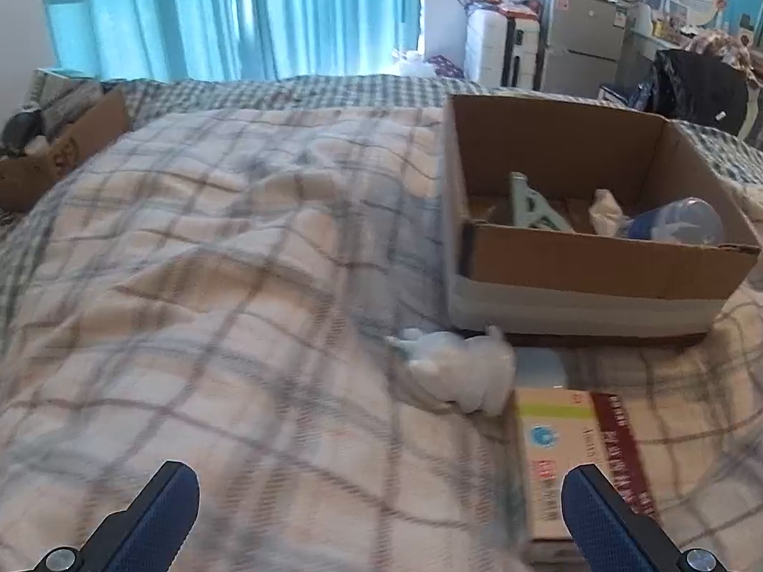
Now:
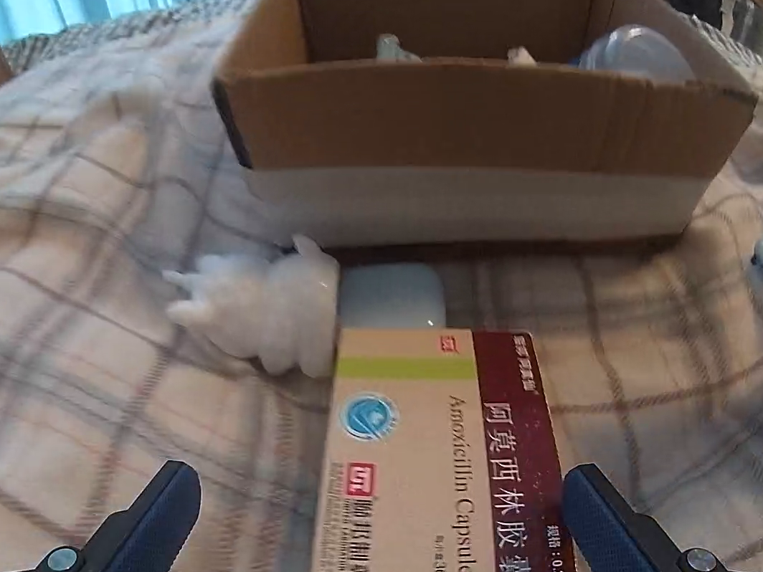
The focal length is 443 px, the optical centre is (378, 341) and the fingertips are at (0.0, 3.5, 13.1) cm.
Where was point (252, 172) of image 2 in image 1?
[468, 280]
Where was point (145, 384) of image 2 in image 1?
[393, 414]
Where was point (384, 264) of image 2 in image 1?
[527, 347]
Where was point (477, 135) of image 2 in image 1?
[601, 276]
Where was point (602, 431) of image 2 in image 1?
[657, 454]
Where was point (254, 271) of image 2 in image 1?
[459, 344]
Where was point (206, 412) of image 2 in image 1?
[429, 434]
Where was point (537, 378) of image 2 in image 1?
[626, 420]
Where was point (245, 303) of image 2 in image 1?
[457, 365]
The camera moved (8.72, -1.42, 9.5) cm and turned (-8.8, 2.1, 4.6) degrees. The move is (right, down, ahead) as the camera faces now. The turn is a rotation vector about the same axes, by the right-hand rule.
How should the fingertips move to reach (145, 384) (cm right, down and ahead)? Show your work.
Same point in image 1: (393, 414)
Lens distortion: too large to triangulate
Depth ≈ 14.9 cm
Right of the camera ≈ -8.7 cm
Down from the camera ≈ 1.6 cm
From the fingertips = (right, down, depth) - fingertips = (-8.7, 1.6, 14.9) - (0.0, 3.5, 13.1) = (-8.7, -1.9, 1.8) cm
Between the fingers? no
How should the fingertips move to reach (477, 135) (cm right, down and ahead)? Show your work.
Same point in image 1: (601, 276)
Lens distortion: too large to triangulate
Depth ≈ 13.8 cm
Right of the camera ≈ 3.4 cm
Down from the camera ≈ -7.1 cm
From the fingertips = (right, down, depth) - fingertips = (3.4, -7.1, 13.8) - (0.0, 3.5, 13.1) = (3.4, -10.6, 0.7) cm
Between the fingers? no
